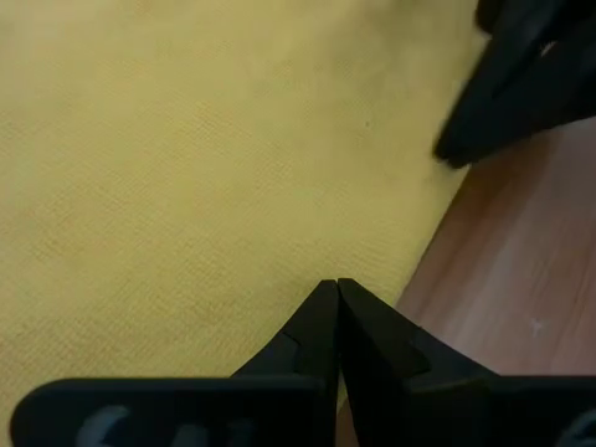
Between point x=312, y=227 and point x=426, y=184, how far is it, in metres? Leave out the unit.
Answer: 0.045
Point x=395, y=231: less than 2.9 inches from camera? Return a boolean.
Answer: false
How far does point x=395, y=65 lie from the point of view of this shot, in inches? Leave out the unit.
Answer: 6.6
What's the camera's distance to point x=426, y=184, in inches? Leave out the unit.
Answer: 5.3
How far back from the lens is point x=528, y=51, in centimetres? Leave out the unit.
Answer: 10.4
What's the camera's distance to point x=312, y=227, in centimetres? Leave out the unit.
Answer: 11.8
